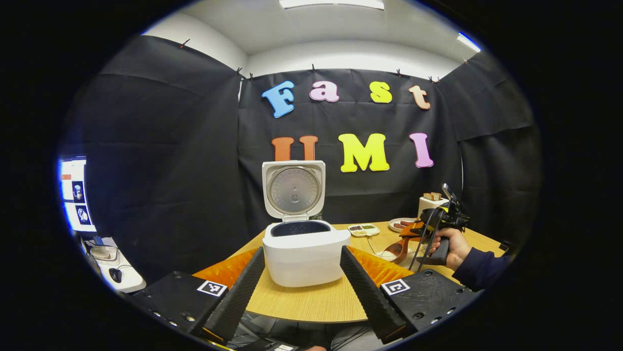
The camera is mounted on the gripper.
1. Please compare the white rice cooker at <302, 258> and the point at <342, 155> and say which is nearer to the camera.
the white rice cooker at <302, 258>
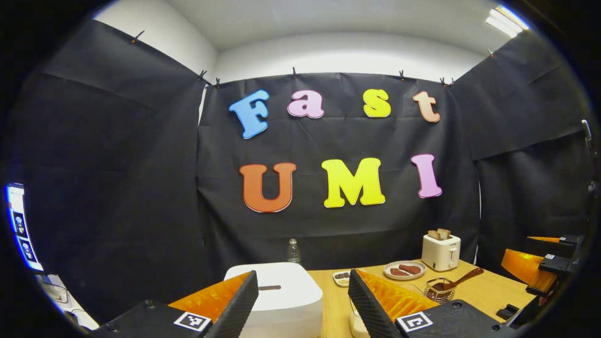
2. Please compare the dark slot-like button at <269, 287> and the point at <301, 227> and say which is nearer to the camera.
the dark slot-like button at <269, 287>
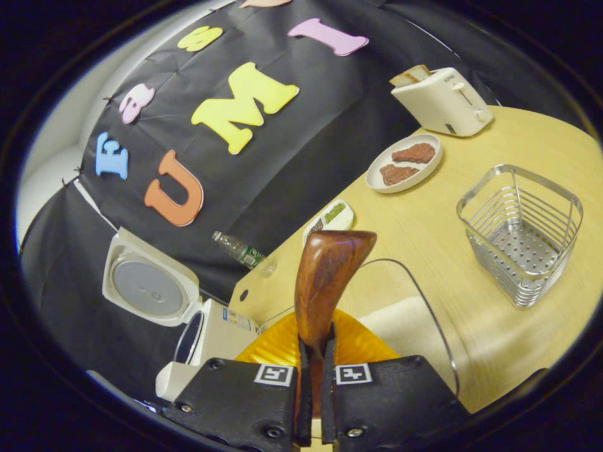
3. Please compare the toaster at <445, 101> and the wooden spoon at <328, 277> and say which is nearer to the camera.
the wooden spoon
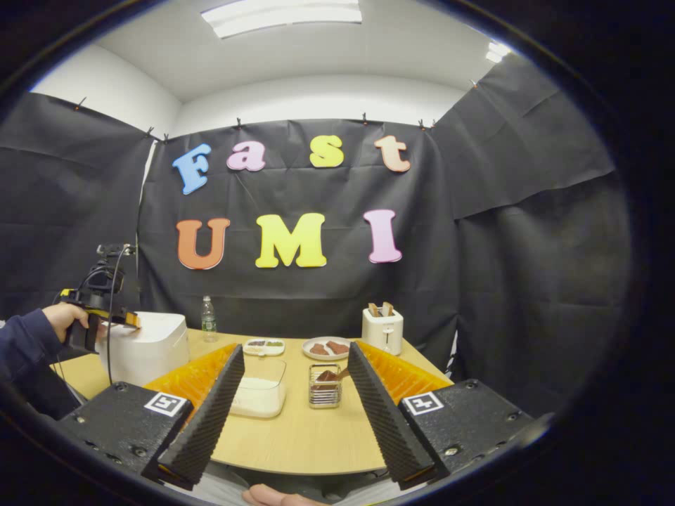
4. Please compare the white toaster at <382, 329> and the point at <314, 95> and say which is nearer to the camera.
the white toaster at <382, 329>
